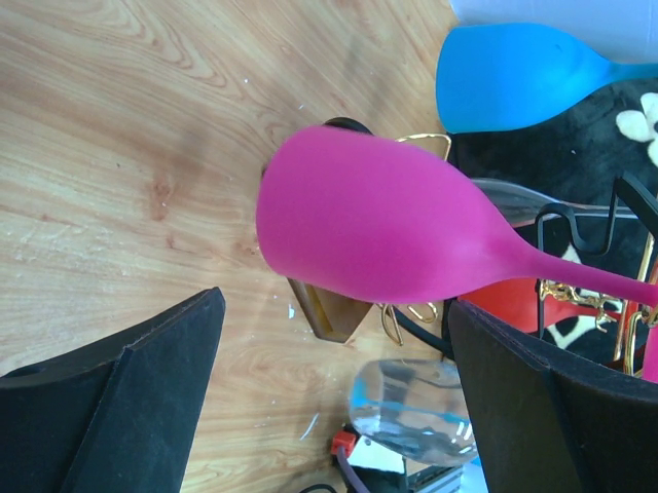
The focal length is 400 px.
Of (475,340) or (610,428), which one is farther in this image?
(475,340)

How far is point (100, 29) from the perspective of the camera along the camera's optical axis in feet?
0.754

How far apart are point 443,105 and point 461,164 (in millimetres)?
309

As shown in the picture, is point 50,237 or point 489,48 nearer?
point 50,237

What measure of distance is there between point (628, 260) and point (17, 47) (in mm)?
655

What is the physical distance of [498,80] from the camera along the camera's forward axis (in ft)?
0.929

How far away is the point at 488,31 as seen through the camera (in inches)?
11.63

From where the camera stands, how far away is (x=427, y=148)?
572 millimetres

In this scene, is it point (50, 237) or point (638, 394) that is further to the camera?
point (50, 237)

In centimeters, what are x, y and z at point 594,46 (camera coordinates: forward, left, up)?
(59.5, -38.9, 30.6)

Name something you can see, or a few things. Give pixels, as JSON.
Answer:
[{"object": "magenta wine glass", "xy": [379, 226]}]

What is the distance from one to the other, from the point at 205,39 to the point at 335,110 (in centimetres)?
15.4

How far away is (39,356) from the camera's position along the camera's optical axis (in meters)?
0.224

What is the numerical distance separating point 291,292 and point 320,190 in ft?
0.706

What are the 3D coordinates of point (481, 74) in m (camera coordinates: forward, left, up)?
(0.290, -0.106, 0.128)

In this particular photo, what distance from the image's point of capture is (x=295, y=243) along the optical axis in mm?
193

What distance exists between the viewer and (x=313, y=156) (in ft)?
0.633

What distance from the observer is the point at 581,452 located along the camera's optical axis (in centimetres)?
6.7
